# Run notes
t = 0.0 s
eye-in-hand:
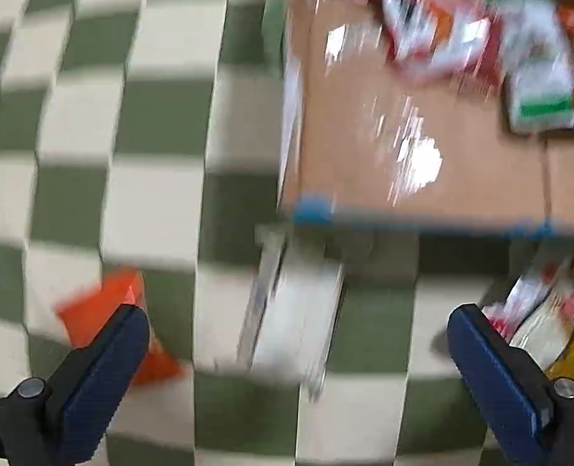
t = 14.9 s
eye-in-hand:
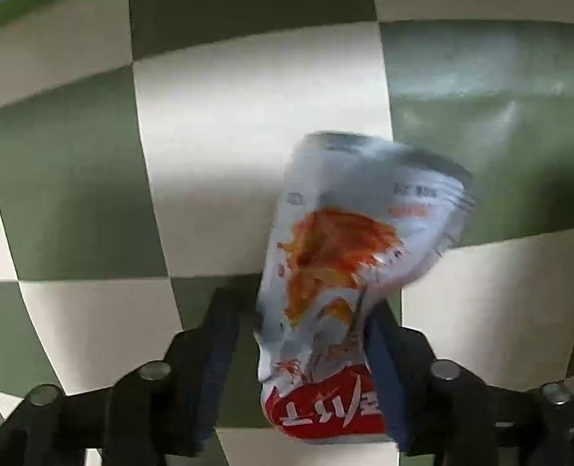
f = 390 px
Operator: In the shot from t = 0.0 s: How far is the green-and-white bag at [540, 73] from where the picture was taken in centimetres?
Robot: 22.9
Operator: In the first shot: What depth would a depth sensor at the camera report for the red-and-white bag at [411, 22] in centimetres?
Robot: 24.2
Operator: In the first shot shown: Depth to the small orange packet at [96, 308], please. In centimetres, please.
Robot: 22.3
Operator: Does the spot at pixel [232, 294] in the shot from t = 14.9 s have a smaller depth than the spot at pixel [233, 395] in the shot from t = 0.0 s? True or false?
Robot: true
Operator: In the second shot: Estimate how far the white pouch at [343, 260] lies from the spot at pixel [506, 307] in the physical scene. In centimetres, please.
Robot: 5.7
